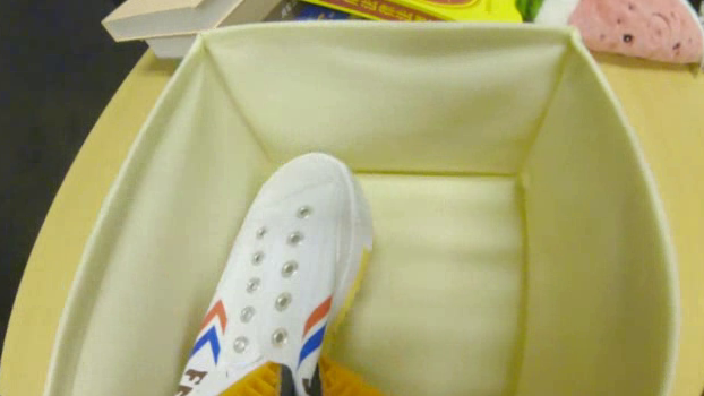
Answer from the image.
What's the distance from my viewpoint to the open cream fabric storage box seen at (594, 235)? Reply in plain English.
Along the camera's viewing axis, the open cream fabric storage box seen at (594, 235) is 12.7 cm out.

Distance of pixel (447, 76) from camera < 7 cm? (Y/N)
N

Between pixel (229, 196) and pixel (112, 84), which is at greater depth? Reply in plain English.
Out of pixel (229, 196) and pixel (112, 84), the one further from the camera is pixel (112, 84).

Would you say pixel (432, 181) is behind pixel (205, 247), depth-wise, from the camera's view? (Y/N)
Y

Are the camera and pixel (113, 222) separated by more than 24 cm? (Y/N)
N

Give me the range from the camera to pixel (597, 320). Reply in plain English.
Seen from the camera, pixel (597, 320) lies at a depth of 11.0 cm.

